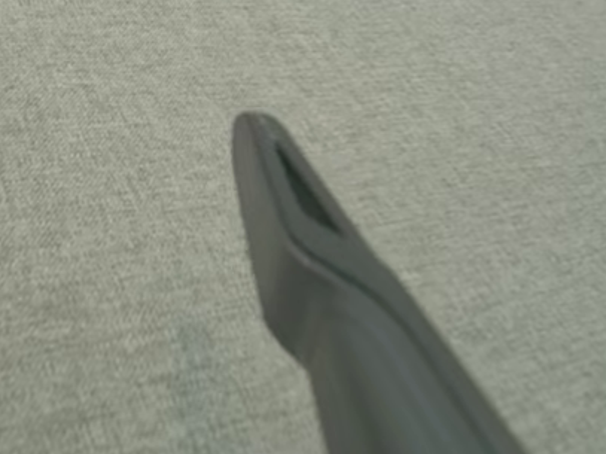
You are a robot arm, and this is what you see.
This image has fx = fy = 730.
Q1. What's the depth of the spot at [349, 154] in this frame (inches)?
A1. It's roughly 7.5 in from the lens.

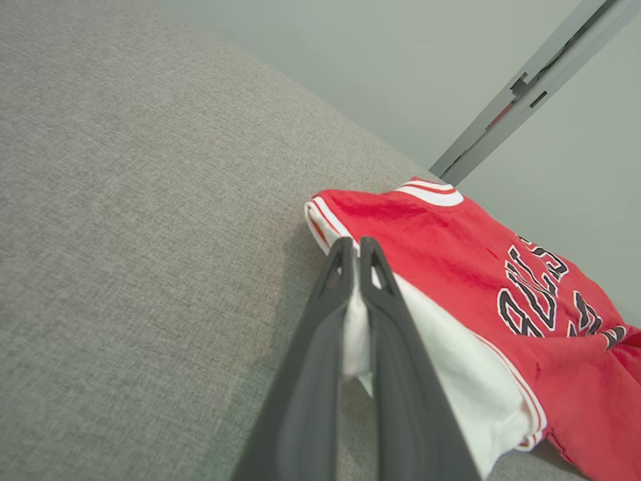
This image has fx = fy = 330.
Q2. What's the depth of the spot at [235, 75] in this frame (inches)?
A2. It's roughly 11.6 in from the lens.

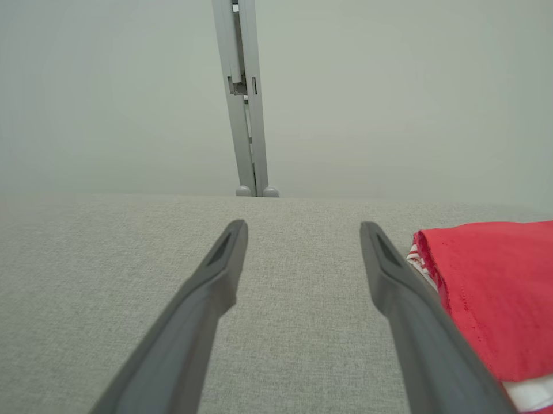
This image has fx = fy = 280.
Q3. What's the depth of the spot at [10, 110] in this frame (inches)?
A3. It's roughly 28.6 in from the lens.

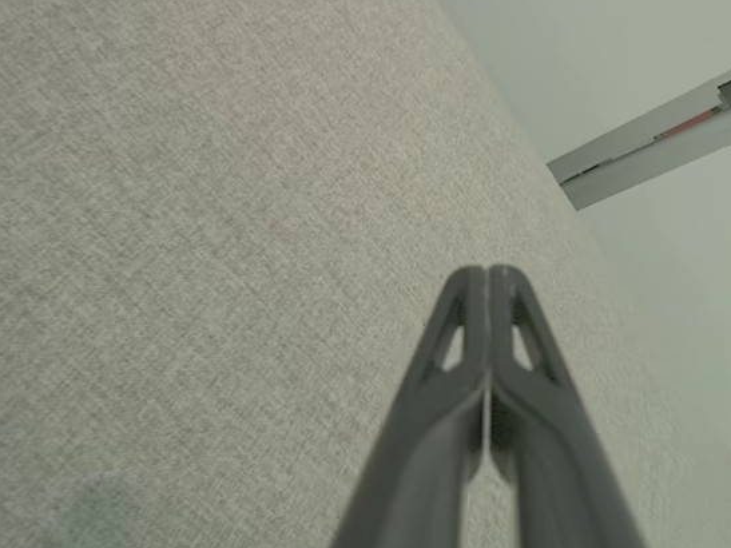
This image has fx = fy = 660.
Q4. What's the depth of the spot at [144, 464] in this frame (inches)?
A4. It's roughly 6.5 in from the lens.

